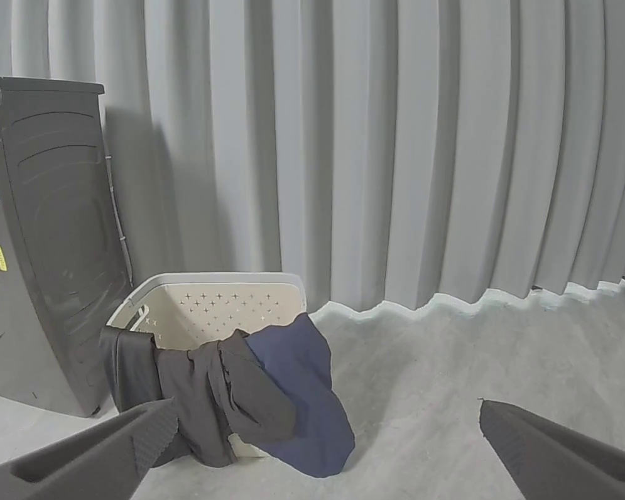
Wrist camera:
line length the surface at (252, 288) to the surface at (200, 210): 44.6cm.
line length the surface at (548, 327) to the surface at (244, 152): 123.1cm.
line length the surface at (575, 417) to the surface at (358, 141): 100.3cm.
